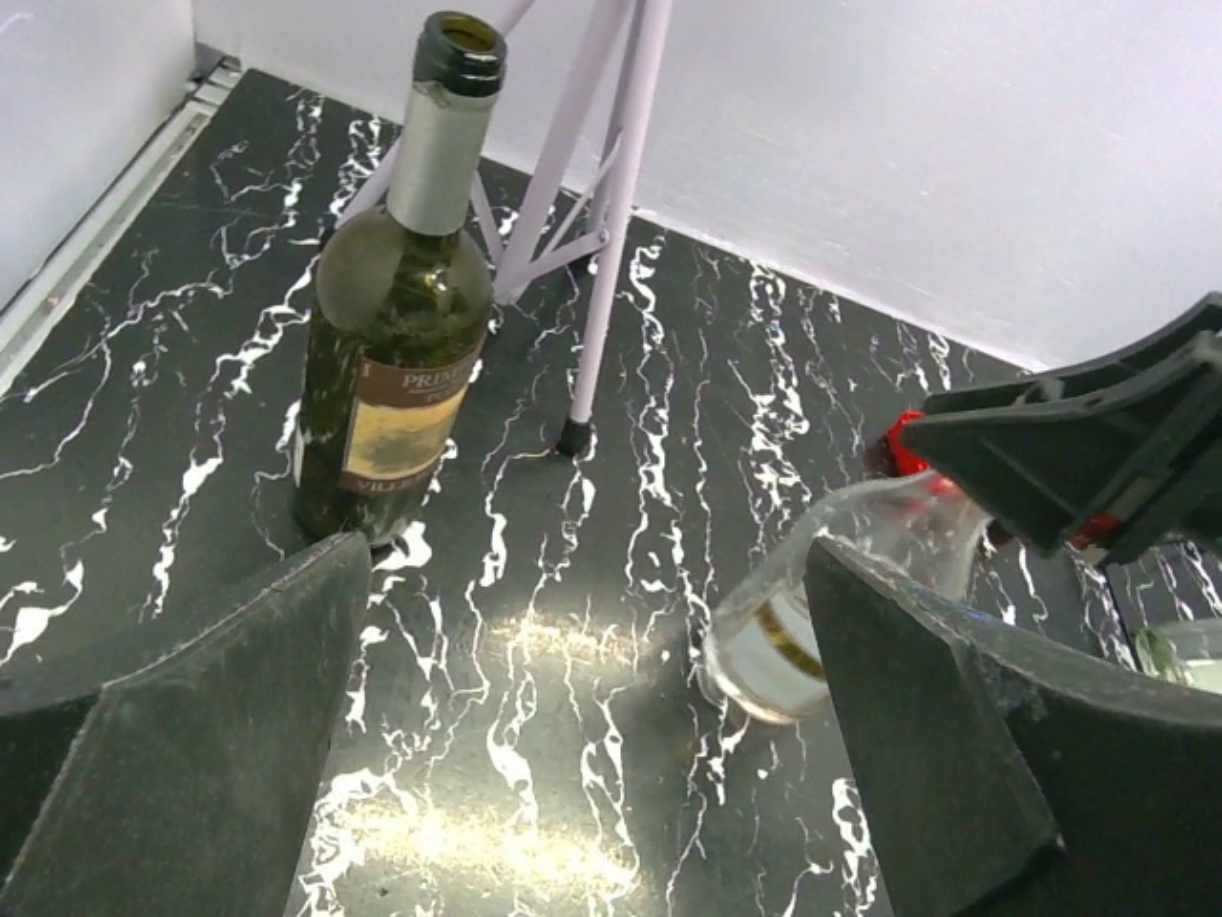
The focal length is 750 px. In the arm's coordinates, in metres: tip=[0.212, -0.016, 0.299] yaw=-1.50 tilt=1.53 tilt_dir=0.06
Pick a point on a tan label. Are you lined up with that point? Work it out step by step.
Tan label: at (405, 409)
Spot straight below the gripper: (373, 830)
Offset right in the picture ≈ -0.034 m (as if seen from straight overhead; perspective puts the point's pixel right of the landing spot)
Offset up in the picture ≈ 0.141 m
Picture right, in the arm's axes = (cos(yaw), sin(yaw)) = (cos(-1.50), sin(-1.50)) = (0.071, -0.997)
Picture up, in the arm's axes = (-sin(yaw), cos(yaw)) = (0.997, 0.071)
Move = offset right · picture right + offset up · picture up = -0.034 · (0.071, -0.997) + 0.141 · (0.997, 0.071) = (0.138, 0.044) m
Goal = tip + move = (0.212, -0.016) + (0.138, 0.044) = (0.350, 0.028) m
Length of the move = √(0.138² + 0.044²) = 0.145 m
Lined up (within 0.02 m)? 0.145 ≥ 0.02, so no
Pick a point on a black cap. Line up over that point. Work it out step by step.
Black cap: at (461, 48)
Spot straight below the gripper: (373, 830)
Offset right in the picture ≈ -0.049 m (as if seen from straight overhead; perspective puts the point's pixel right of the landing spot)
Offset up in the picture ≈ 0.164 m
Picture right, in the arm's axes = (cos(yaw), sin(yaw)) = (cos(-1.50), sin(-1.50)) = (0.071, -0.997)
Picture up, in the arm's axes = (-sin(yaw), cos(yaw)) = (0.997, 0.071)
Move = offset right · picture right + offset up · picture up = -0.049 · (0.071, -0.997) + 0.164 · (0.997, 0.071) = (0.160, 0.060) m
Goal = tip + move = (0.212, -0.016) + (0.160, 0.060) = (0.372, 0.044) m
Length of the move = √(0.160² + 0.060²) = 0.171 m
Already lined up (within 0.02 m)? 0.171 ≥ 0.02, so no
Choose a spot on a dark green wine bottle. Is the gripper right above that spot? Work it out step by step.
Dark green wine bottle: at (401, 281)
Spot straight below the gripper: (373, 830)
Offset right in the picture ≈ -0.048 m (as if seen from straight overhead; perspective puts the point's pixel right of the landing spot)
Offset up in the picture ≈ 0.155 m
Picture right, in the arm's axes = (cos(yaw), sin(yaw)) = (cos(-1.50), sin(-1.50)) = (0.071, -0.997)
Picture up, in the arm's axes = (-sin(yaw), cos(yaw)) = (0.997, 0.071)
Move = offset right · picture right + offset up · picture up = -0.048 · (0.071, -0.997) + 0.155 · (0.997, 0.071) = (0.151, 0.059) m
Goal = tip + move = (0.212, -0.016) + (0.151, 0.059) = (0.363, 0.043) m
Length of the move = √(0.151² + 0.059²) = 0.162 m
Lined up (within 0.02 m)? 0.162 ≥ 0.02, so no
